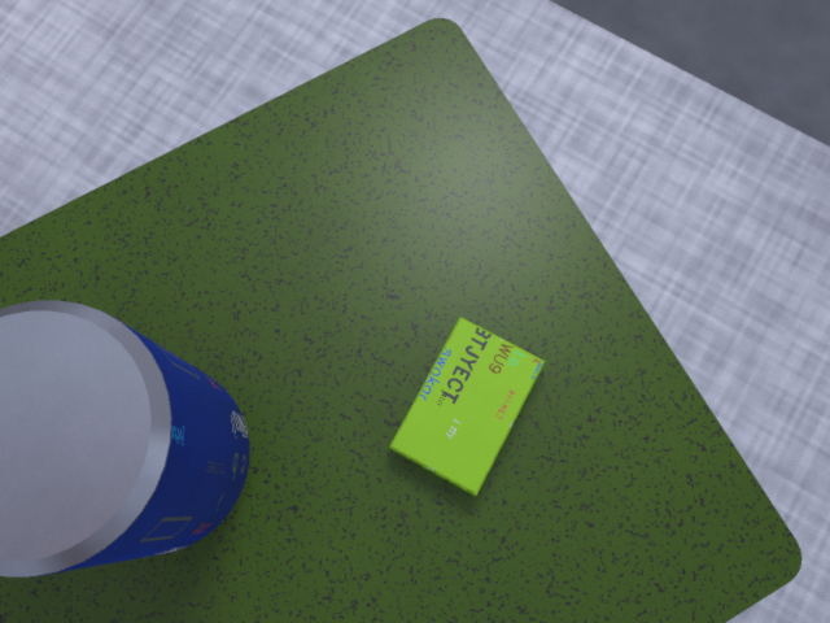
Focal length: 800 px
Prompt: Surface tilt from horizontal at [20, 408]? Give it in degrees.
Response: 0°

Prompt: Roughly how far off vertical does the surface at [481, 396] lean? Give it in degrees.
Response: 90°

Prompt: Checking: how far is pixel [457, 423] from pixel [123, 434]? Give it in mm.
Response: 134 millimeters

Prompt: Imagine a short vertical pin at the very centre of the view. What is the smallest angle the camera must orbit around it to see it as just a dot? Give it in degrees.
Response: 14°

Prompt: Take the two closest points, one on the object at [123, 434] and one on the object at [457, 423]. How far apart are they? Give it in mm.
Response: 55 millimeters

